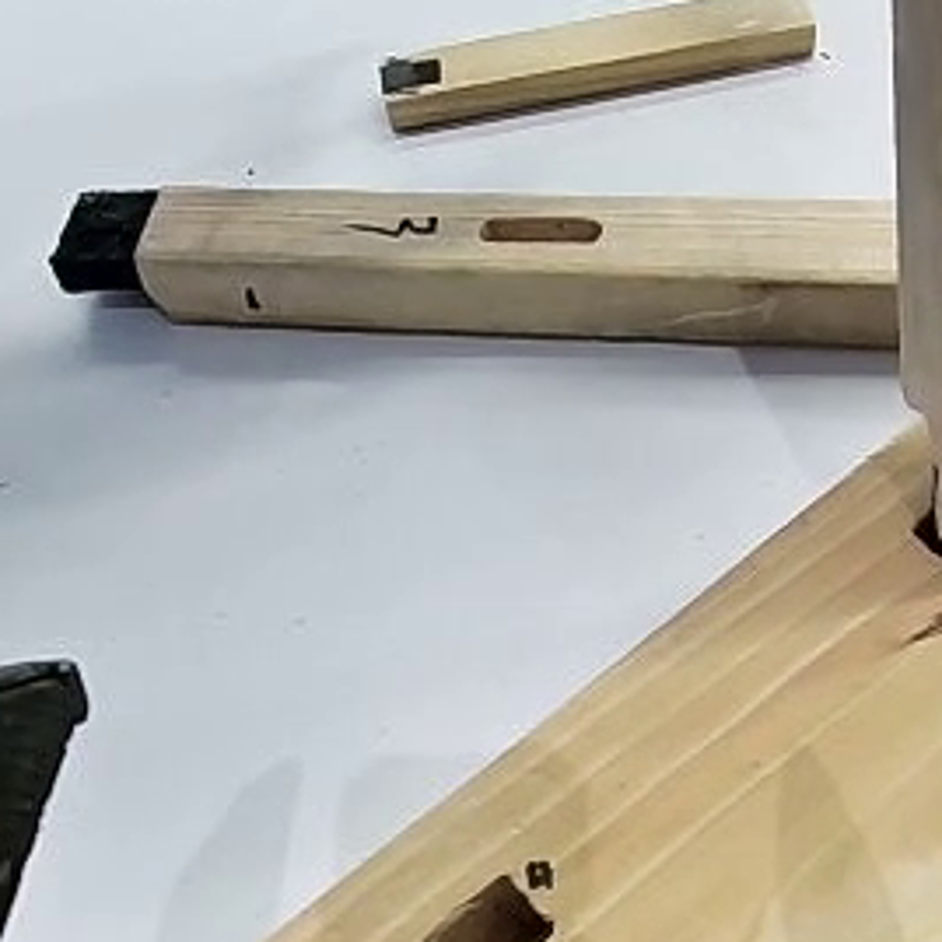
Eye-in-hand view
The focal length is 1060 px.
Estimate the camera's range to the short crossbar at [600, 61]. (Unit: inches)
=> 12.8in
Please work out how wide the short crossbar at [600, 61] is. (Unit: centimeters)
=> 2.8cm
